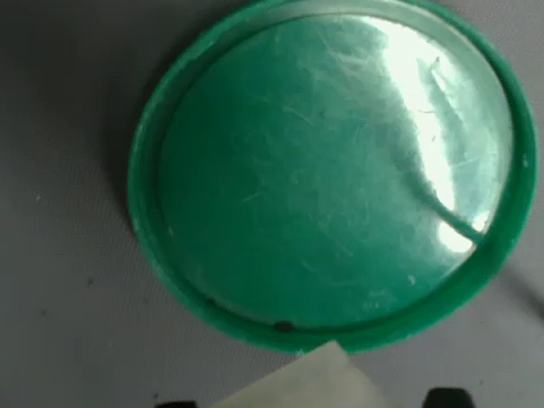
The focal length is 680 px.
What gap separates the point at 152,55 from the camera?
0.468 feet

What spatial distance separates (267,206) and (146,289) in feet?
0.121

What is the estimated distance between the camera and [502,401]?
0.190m

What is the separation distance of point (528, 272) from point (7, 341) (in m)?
0.130

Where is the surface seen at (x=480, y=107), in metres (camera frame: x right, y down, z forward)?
(0.045, -0.021, 0.149)

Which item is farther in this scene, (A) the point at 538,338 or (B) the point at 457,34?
(A) the point at 538,338

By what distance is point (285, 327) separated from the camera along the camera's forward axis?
17.2cm

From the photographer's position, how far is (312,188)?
0.510ft

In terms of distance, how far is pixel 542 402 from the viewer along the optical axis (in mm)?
191

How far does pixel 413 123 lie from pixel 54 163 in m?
0.079

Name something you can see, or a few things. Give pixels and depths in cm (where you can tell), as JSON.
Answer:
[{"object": "white terminal", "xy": [304, 404]}, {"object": "green lid", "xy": [333, 162], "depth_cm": 15.3}]

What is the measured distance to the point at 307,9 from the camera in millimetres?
138

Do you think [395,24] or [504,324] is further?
[504,324]

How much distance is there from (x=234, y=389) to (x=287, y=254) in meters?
0.044

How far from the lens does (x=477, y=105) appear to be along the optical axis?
149 millimetres

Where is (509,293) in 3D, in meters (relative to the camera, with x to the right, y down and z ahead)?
(0.060, 0.022, 0.174)

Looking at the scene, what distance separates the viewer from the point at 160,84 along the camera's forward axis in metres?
0.143
